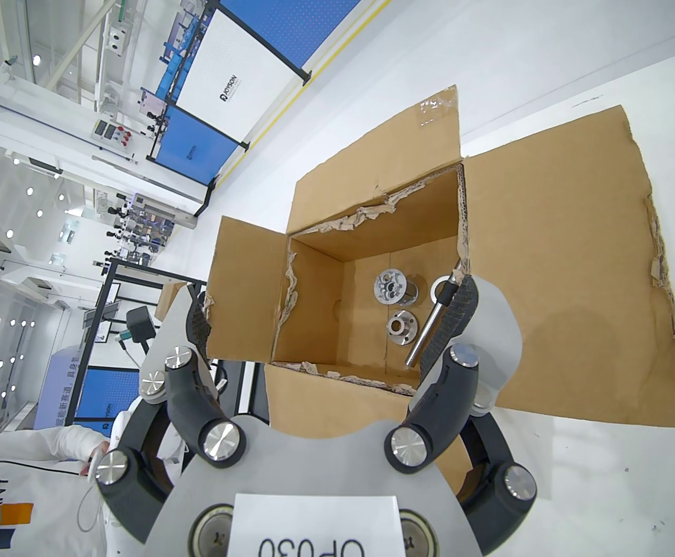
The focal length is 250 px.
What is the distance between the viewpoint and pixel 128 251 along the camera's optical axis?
5.07m

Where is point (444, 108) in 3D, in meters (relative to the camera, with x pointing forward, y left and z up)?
(0.282, -0.142, 0.188)

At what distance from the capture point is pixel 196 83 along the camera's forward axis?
2843 mm

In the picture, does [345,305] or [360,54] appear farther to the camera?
[360,54]

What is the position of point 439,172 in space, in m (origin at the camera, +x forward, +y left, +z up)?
(0.273, -0.128, 0.108)

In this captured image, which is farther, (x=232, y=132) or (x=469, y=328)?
(x=232, y=132)

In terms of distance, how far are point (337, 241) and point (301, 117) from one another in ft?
8.57

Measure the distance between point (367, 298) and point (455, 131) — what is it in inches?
12.56

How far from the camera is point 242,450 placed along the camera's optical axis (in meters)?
0.06

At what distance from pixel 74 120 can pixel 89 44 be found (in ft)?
4.65

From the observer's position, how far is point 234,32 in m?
2.30

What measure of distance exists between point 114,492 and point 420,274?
42.8 cm

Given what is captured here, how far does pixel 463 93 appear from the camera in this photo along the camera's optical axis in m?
1.17

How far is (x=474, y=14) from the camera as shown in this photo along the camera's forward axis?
1.22m

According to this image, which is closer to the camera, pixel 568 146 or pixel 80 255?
pixel 568 146

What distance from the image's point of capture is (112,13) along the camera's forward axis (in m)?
3.09

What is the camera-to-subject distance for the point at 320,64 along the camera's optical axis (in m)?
2.57
